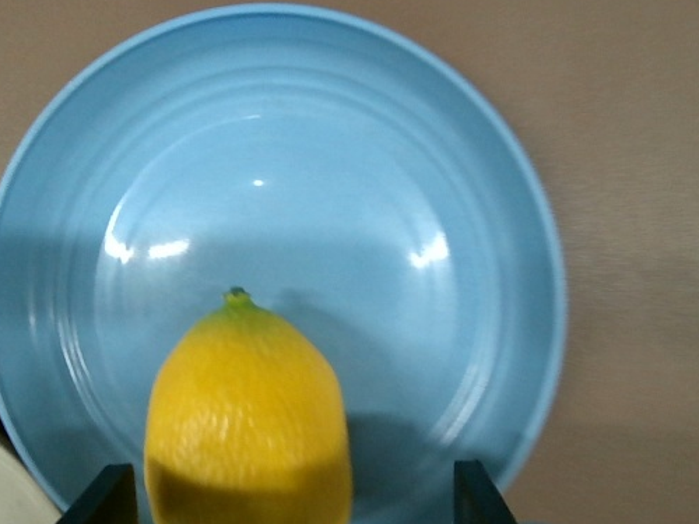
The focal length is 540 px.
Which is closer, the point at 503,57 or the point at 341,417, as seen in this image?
the point at 341,417

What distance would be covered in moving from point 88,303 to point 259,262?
0.068m

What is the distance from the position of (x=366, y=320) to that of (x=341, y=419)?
0.141 ft

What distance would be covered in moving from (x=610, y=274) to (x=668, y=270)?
0.020 meters

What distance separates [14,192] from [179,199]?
56 mm

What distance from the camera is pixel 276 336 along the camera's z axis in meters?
0.161

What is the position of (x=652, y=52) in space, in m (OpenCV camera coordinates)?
(0.106, -0.074, 0.194)

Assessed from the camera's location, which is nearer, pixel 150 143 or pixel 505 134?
pixel 505 134

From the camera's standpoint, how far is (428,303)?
7.67 inches

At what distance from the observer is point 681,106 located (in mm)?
193

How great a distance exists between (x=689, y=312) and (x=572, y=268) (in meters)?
0.043

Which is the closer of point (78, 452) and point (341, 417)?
point (341, 417)

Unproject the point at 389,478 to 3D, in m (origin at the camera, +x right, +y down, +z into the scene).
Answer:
(0.014, 0.077, 0.191)

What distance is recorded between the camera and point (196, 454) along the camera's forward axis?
0.143 meters

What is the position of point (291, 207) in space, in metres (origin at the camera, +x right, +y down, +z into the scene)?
(-0.022, -0.020, 0.200)

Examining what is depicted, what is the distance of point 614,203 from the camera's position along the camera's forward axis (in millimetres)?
196

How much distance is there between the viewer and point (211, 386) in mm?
147

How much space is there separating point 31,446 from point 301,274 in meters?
0.113

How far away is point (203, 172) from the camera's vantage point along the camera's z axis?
0.661ft

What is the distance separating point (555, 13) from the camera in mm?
196

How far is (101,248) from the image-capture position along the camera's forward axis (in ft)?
0.666
